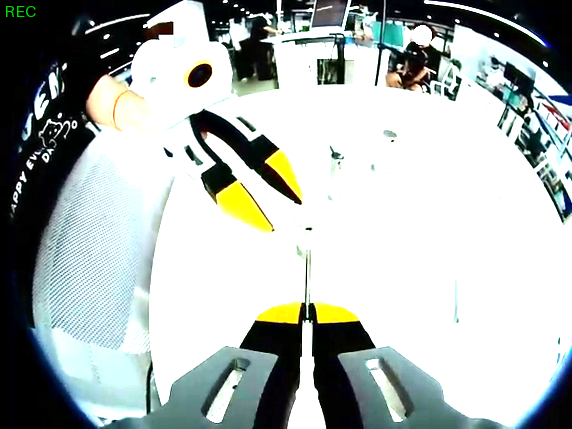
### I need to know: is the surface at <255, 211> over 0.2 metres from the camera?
No

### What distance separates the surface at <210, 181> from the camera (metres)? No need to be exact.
0.13

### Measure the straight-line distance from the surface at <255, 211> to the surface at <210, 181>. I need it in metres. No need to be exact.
0.04

